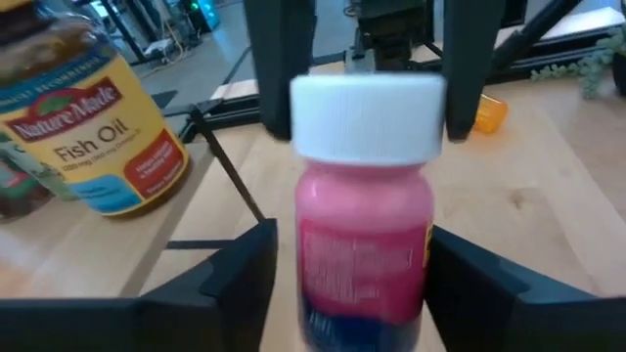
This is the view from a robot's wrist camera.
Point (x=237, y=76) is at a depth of 302.0 centimeters.
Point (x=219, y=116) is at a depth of 57.5 centimeters.
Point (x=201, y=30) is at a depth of 437.5 centimeters.
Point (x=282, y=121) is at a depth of 8.5 centimeters.
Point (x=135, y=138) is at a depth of 18.1 centimeters.
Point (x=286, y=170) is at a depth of 43.8 centimeters.
